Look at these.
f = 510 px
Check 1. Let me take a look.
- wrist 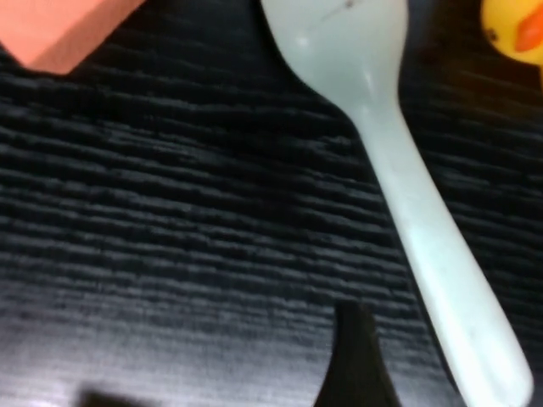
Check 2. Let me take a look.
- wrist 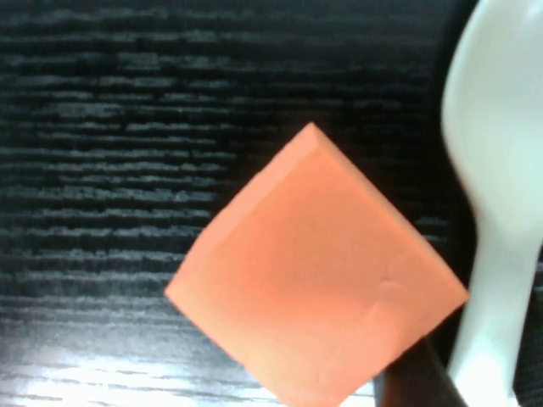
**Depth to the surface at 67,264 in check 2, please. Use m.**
0.135

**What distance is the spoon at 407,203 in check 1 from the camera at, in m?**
0.152

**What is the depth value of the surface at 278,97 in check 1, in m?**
0.147

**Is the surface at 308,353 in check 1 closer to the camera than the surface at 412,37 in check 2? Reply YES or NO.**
NO.

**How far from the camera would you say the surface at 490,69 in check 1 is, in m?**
0.161

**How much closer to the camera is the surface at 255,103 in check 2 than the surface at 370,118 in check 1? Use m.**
0.021

